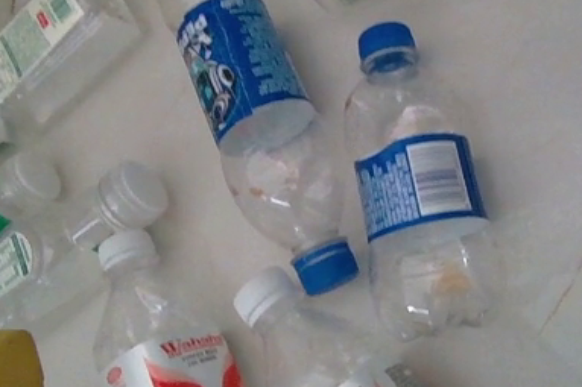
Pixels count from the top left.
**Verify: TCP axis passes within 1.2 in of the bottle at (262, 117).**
No

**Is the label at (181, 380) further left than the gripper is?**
Yes

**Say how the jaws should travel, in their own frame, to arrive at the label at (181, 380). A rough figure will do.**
Left: 3 in; down: 7 in; forward: 6 in

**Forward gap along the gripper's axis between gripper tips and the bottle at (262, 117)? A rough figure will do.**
Approx. 9 in

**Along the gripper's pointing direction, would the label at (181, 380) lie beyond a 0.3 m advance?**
No

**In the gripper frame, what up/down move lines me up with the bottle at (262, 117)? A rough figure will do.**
Down: 2 in

